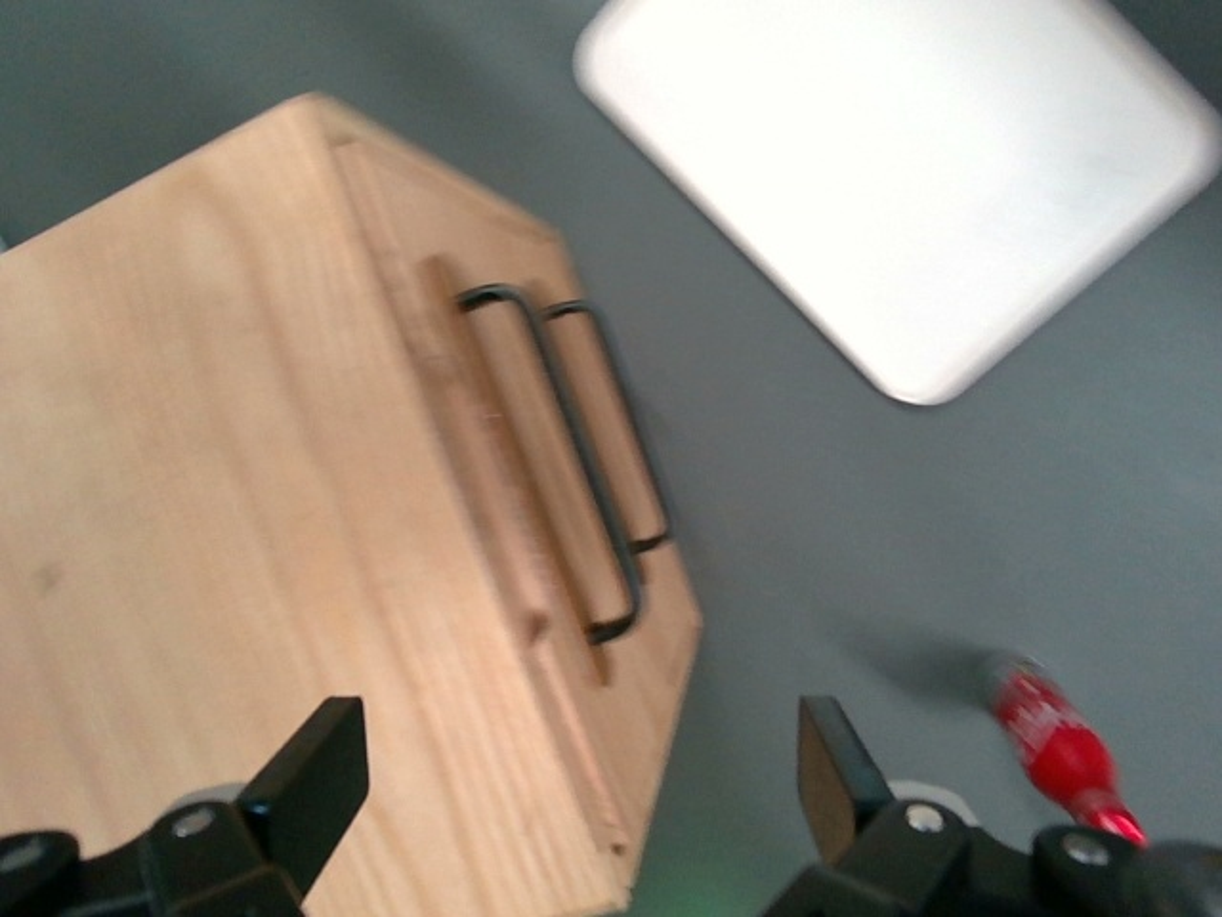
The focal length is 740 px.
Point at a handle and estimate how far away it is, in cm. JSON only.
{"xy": [604, 631], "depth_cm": 33.9}
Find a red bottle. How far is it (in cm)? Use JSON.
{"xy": [1066, 763], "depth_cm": 45.6}
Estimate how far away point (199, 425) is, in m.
0.30
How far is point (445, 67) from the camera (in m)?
0.59
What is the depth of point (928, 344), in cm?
54.8
